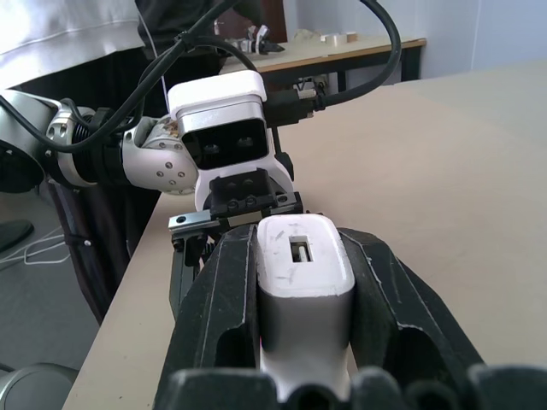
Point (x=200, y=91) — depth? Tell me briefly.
The range from the camera to point (x=200, y=91) is 163 mm.
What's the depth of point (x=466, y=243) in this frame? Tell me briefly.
The distance between the lens and point (x=466, y=243) is 230 mm.
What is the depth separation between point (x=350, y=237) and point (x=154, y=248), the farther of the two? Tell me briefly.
The front-to-back separation from point (x=350, y=237) back to point (x=154, y=248) is 204 mm.
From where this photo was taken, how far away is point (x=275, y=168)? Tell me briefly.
Point (x=275, y=168) sits 215 mm from the camera.
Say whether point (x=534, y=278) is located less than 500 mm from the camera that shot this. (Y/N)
Y
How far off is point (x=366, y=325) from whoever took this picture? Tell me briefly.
Seen from the camera, point (x=366, y=325) lies at a depth of 69 mm.
